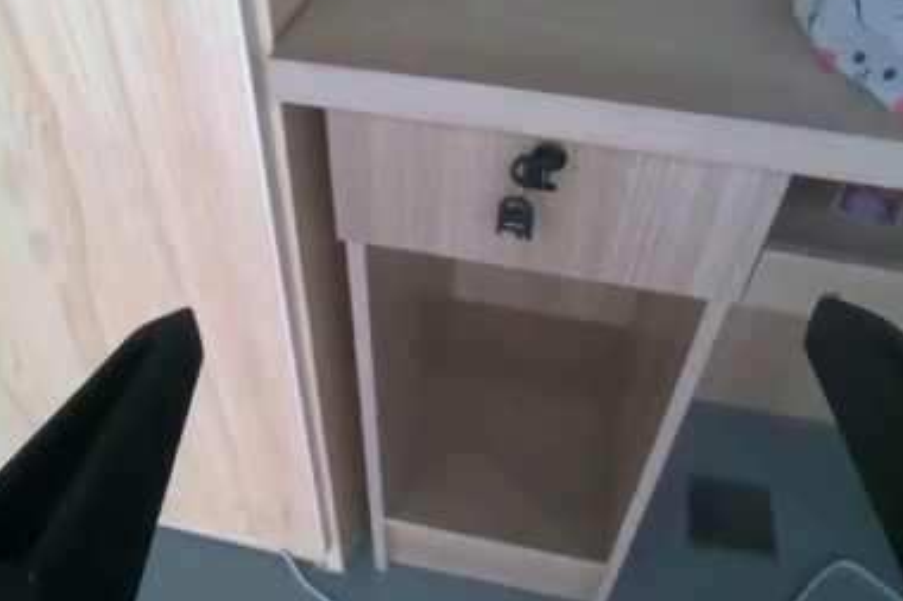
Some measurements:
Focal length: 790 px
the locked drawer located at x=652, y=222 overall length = 27.4 centimeters
